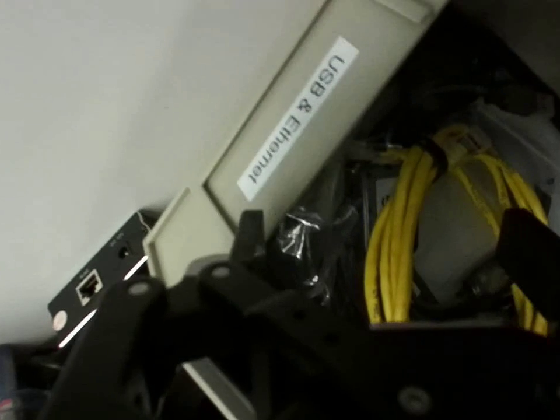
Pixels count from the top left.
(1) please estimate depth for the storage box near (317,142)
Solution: 173mm
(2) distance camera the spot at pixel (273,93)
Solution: 191mm
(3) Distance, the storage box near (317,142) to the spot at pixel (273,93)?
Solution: 35mm
